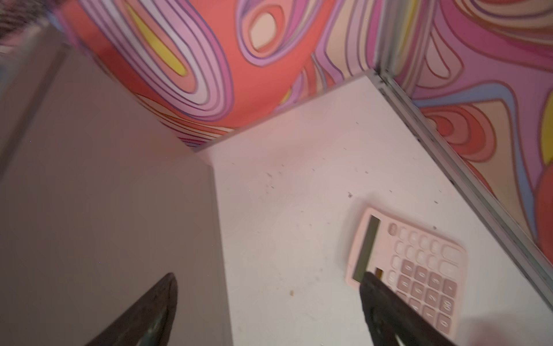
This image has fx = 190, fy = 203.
Side of the calculator @ column 417, row 261 with respect to the end effector: left or right?
right
How far does the hand have to reach forward to get level with the calculator @ column 417, row 261, in millimeters?
136 mm
